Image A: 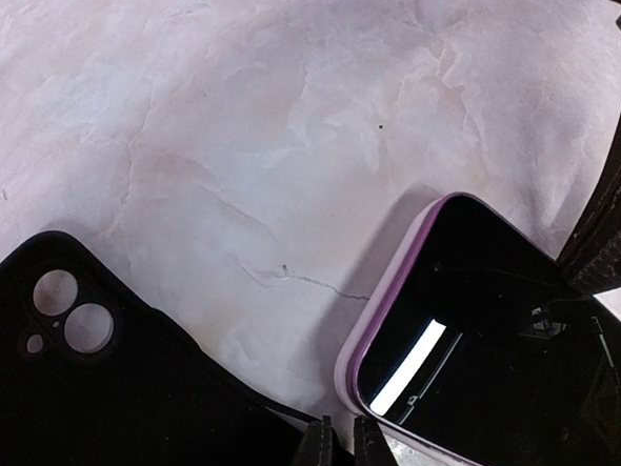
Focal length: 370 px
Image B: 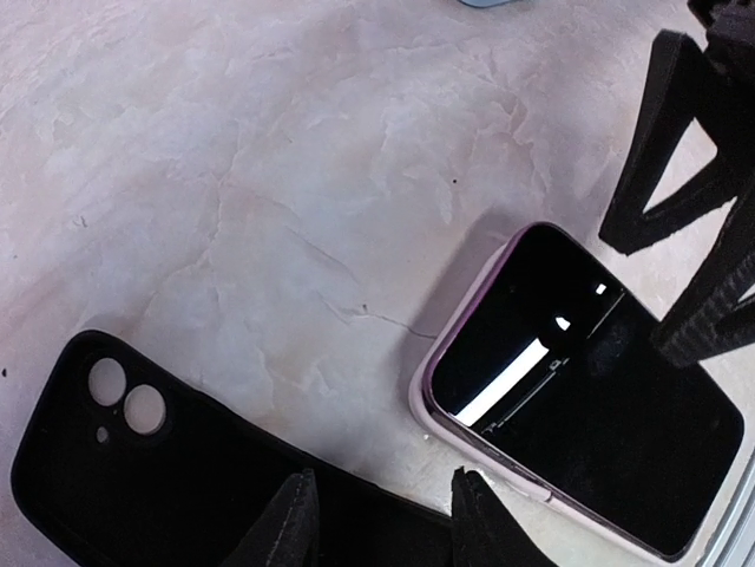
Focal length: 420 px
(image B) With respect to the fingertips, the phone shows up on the right side of the frame.
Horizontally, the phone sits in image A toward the right.
